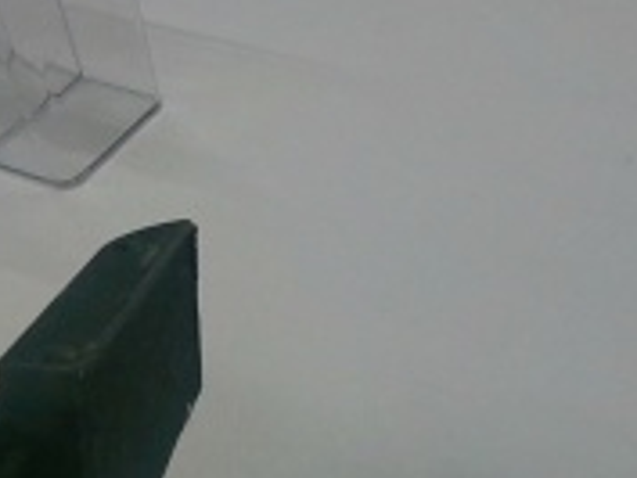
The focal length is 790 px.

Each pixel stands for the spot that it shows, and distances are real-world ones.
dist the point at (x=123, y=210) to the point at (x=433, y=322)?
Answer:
roughly 11 cm
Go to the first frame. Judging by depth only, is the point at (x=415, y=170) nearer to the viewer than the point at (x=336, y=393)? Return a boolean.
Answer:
false
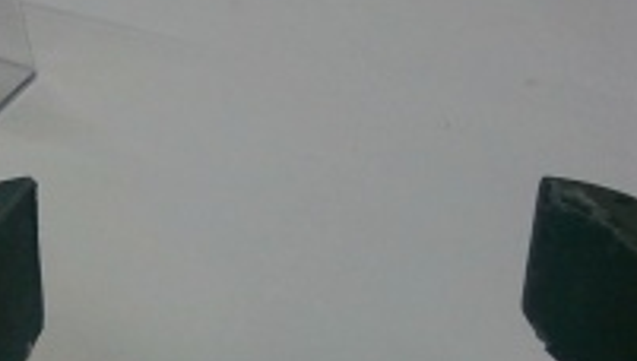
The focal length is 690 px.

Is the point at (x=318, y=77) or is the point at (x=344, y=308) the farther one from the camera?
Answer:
the point at (x=318, y=77)
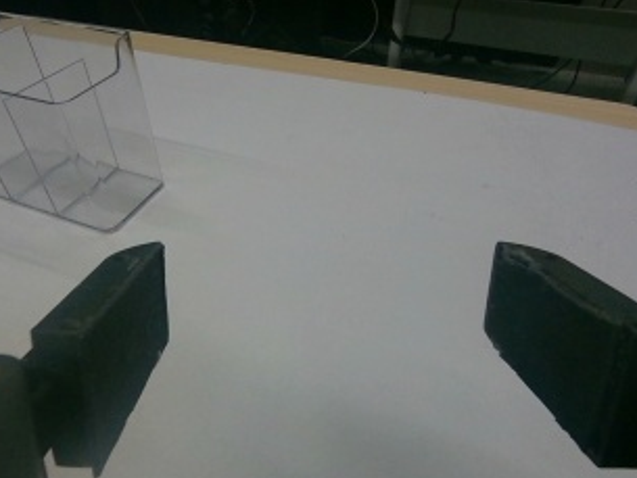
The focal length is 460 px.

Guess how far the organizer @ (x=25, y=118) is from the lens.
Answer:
roughly 22 cm
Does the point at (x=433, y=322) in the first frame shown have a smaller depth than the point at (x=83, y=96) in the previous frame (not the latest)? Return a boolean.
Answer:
true
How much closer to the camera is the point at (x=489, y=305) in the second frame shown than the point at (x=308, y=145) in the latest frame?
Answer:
11 cm
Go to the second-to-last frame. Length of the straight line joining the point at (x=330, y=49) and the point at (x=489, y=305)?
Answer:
roughly 15 cm
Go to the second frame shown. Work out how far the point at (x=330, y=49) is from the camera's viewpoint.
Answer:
roughly 33 cm
